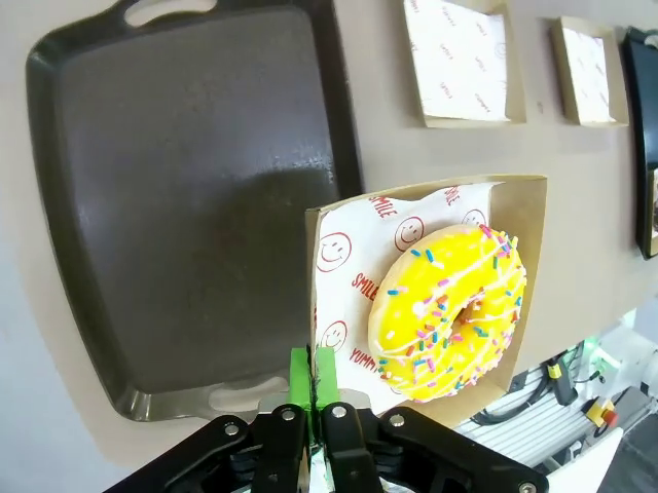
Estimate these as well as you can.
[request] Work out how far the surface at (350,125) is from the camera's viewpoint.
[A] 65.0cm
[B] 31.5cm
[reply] B
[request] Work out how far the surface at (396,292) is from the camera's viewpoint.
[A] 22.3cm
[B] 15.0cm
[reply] B
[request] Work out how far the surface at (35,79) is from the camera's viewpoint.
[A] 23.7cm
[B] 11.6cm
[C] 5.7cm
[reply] A
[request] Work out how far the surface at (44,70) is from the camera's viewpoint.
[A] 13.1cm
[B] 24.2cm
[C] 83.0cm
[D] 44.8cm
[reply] B
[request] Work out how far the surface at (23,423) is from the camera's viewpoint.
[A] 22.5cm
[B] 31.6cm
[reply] B
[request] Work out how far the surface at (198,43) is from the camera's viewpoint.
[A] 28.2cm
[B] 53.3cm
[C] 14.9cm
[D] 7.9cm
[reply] A
